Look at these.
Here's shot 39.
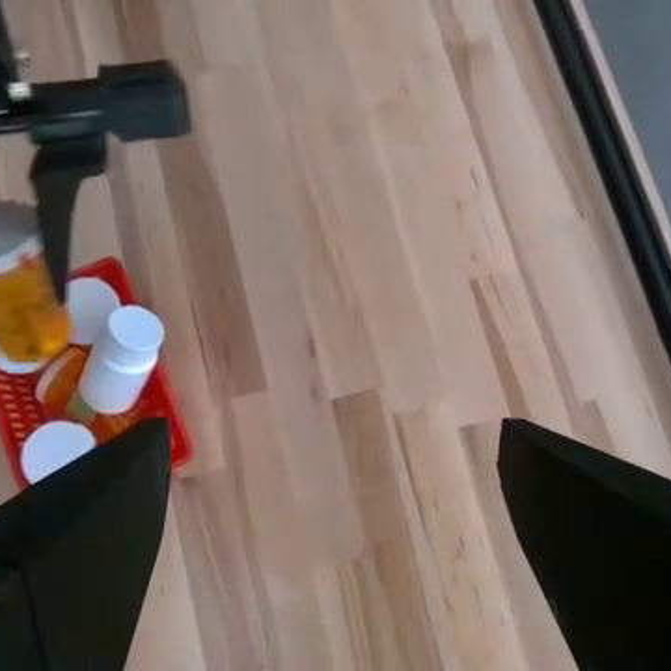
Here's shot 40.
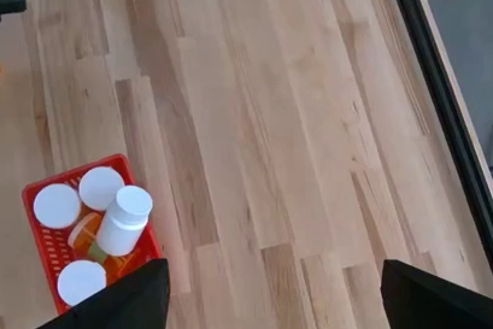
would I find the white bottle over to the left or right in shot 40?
left
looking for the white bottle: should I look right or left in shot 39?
left
